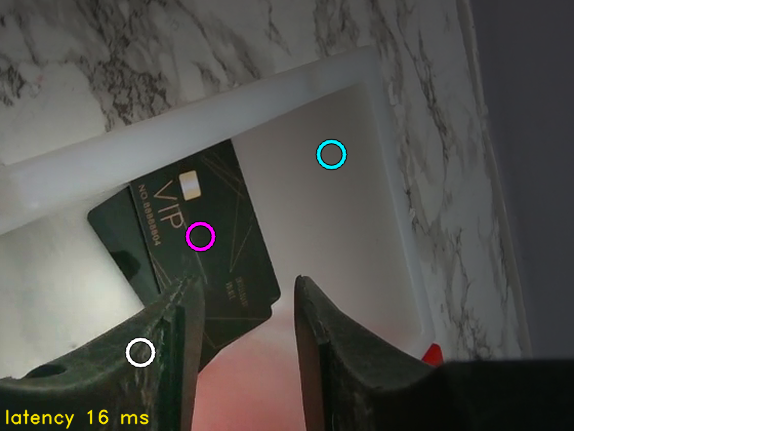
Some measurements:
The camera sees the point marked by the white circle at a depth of 8.1 cm.
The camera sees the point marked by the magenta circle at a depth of 19.1 cm.
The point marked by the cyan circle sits 16.5 cm from the camera.
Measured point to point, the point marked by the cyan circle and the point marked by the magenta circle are 6.8 cm apart.
